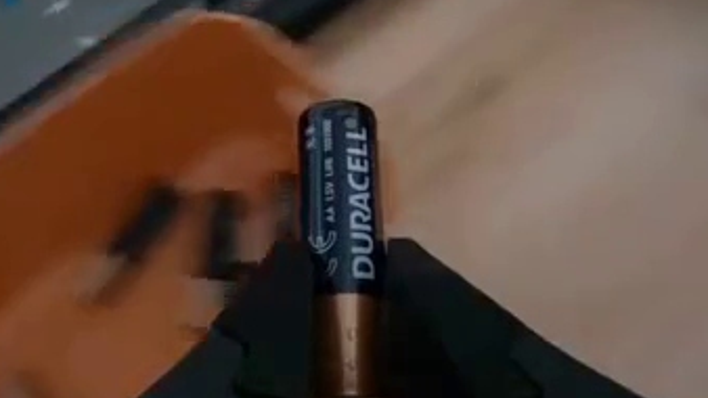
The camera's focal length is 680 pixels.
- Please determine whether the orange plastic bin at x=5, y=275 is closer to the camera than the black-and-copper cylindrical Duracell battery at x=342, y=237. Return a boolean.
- False
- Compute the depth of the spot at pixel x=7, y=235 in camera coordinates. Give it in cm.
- About 21.7cm
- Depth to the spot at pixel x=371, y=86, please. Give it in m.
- About 0.254m
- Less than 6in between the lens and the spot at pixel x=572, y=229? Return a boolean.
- False
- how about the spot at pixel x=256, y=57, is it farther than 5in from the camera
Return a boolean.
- True
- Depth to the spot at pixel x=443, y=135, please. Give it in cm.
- About 24.0cm
